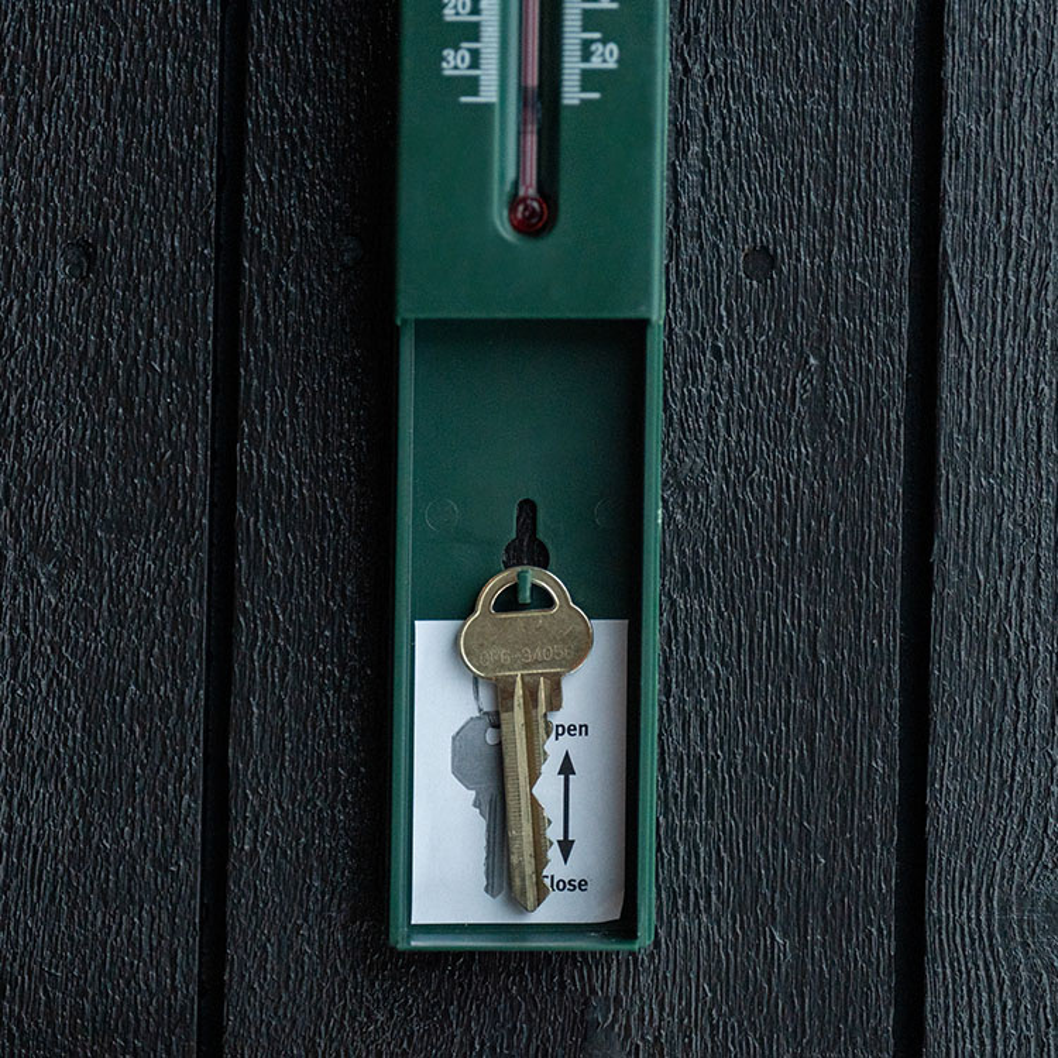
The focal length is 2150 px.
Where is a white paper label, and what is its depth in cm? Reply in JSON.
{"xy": [559, 793], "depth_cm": 37.4}
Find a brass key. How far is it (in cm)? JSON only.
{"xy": [526, 704], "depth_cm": 37.3}
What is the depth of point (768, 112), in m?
0.381
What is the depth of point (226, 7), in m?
0.381
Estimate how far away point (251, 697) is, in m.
0.381
